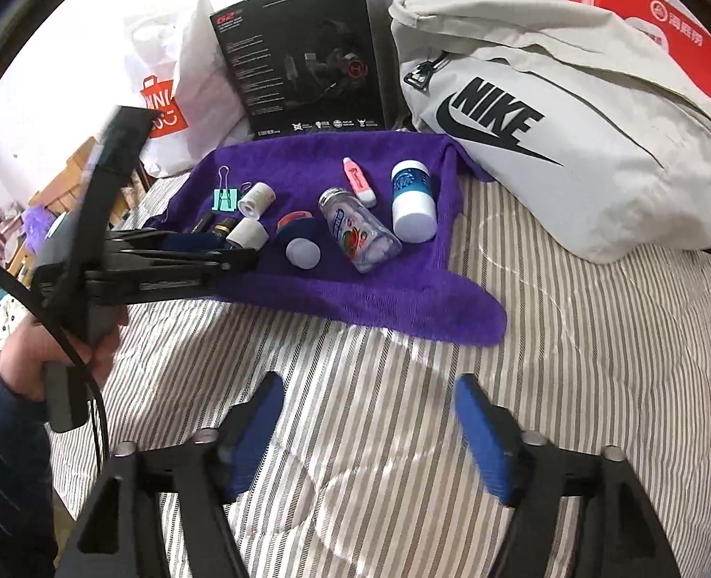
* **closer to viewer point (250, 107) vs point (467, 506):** point (467, 506)
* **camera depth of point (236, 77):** 12.7 inches
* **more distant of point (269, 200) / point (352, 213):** point (269, 200)
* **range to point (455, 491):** 5.6 inches
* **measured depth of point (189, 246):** 9.0 inches
